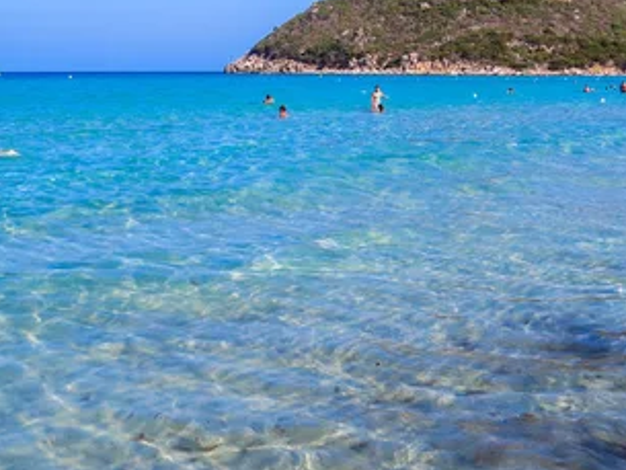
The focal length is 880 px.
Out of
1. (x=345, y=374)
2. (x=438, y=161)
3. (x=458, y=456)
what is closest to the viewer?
(x=458, y=456)

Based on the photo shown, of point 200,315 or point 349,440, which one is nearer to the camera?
point 349,440

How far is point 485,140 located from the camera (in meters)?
32.1

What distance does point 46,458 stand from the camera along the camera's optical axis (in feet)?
18.5

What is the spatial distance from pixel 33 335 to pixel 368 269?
425cm

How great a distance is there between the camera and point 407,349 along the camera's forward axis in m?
7.77

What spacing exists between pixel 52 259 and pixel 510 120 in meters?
36.2

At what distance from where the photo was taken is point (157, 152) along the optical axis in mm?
27305

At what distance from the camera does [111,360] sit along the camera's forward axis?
746cm

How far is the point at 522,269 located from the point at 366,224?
145 inches

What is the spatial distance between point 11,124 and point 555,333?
39.3 meters

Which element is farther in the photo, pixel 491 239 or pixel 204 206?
pixel 204 206

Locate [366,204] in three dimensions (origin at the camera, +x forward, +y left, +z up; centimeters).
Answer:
(1625, -97, 57)

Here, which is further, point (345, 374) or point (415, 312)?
point (415, 312)

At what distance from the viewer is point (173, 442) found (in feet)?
19.2

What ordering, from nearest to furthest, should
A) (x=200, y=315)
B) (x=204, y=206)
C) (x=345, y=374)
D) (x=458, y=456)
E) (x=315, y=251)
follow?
(x=458, y=456)
(x=345, y=374)
(x=200, y=315)
(x=315, y=251)
(x=204, y=206)

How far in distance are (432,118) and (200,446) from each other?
137ft

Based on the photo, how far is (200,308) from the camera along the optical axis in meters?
9.03

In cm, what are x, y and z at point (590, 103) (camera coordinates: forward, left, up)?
(6229, -1940, 926)

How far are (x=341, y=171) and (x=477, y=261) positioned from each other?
10.6 metres

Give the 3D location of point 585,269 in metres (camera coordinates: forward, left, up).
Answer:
(10.80, -3.27, -0.41)

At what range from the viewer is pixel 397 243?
12505 mm

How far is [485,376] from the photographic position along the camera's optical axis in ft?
23.2
